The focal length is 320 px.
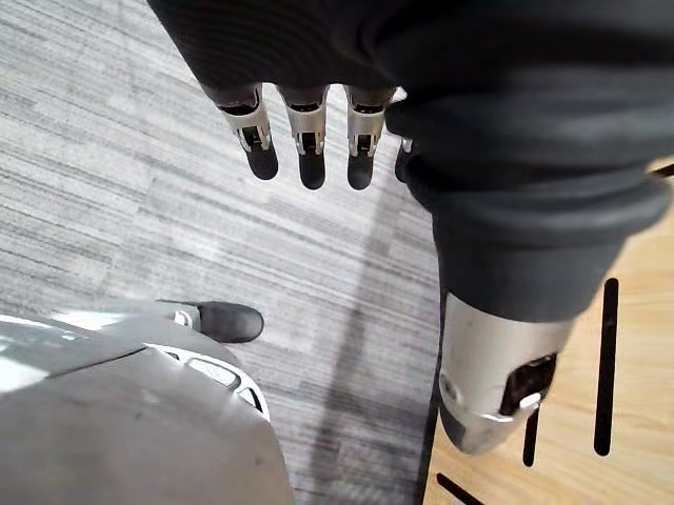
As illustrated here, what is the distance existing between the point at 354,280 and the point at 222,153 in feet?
1.402

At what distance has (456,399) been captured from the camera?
0.302ft

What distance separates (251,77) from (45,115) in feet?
2.666

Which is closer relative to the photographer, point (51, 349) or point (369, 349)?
point (51, 349)

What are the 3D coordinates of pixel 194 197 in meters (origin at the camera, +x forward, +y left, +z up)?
(0.688, 0.327, 0.140)

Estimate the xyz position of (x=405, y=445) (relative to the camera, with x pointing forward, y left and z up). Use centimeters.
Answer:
(75.6, -14.2, -43.4)

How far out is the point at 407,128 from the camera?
6.3 cm

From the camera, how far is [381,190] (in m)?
0.867

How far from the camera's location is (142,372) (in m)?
0.185

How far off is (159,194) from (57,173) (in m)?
0.176

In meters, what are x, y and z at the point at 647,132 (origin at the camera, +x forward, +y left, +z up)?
(0.047, -0.045, 0.019)

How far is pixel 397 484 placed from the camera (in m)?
0.733

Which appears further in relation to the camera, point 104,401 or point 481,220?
point 104,401

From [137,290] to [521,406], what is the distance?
2.277 ft

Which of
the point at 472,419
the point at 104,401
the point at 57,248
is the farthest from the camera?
the point at 57,248

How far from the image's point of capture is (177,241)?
2.158 ft

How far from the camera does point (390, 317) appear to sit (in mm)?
802

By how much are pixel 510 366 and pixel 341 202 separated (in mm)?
766

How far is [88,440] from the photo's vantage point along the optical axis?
123mm

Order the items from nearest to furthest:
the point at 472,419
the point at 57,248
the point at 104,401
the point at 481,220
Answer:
the point at 481,220 < the point at 472,419 < the point at 104,401 < the point at 57,248

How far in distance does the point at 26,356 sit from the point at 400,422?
753 mm

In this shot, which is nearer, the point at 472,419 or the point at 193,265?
the point at 472,419

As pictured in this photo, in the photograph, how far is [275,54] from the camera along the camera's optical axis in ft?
0.239
